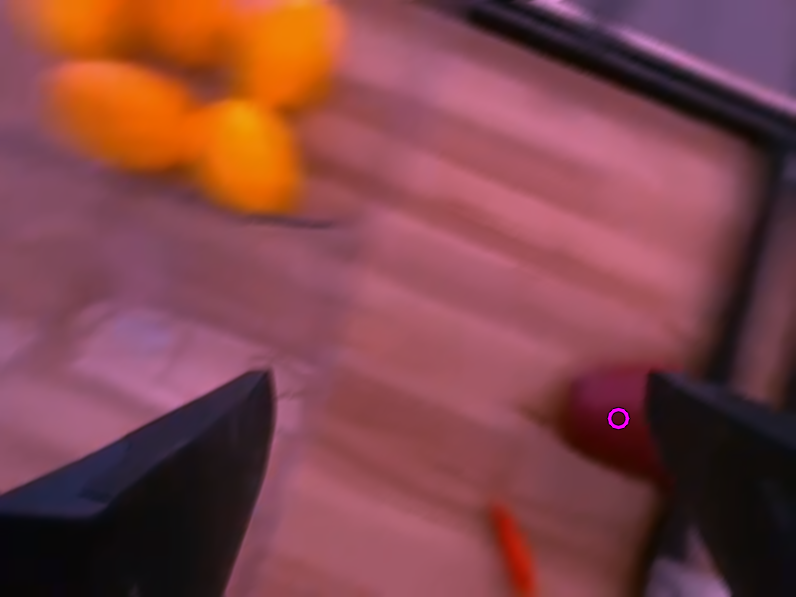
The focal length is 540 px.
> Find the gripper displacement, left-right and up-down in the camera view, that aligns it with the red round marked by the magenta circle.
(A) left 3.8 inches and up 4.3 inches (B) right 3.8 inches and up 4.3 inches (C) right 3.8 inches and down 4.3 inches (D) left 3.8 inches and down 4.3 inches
C
